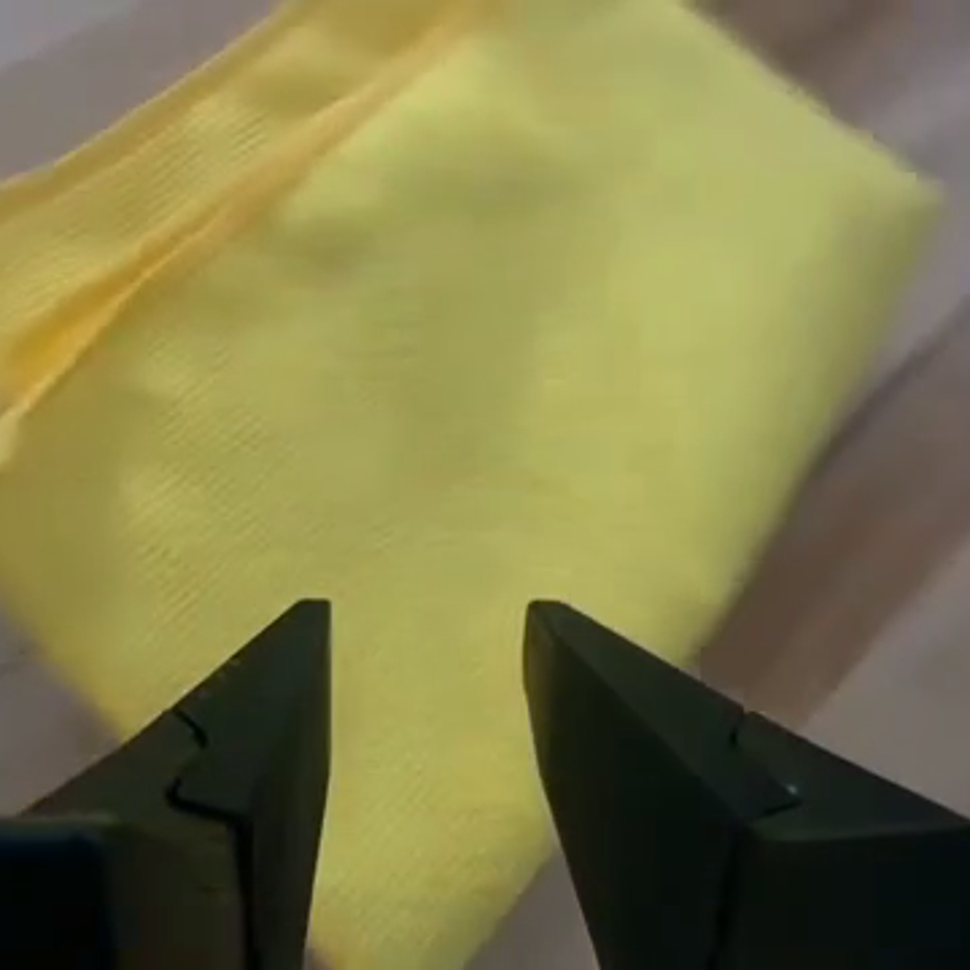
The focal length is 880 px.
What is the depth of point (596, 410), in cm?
19.0
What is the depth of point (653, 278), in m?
0.20
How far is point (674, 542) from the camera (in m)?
0.19
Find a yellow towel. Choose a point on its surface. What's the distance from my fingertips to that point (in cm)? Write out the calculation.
Where the fingertips would meet: at (443, 645), depth ≈ 11.0 cm
Yellow towel: at (394, 346), depth ≈ 18.4 cm
Forward = object depth - fingertip depth = 18.4 - 11.0 = 7.4 cm
Right of the fingertips ≈ -0.3 cm
Down from the fingertips ≈ -5.0 cm
Distance = √(forward² + right² + down²) = √(7.4² + (-0.3)² + (-5.0)²) = 8.9 cm
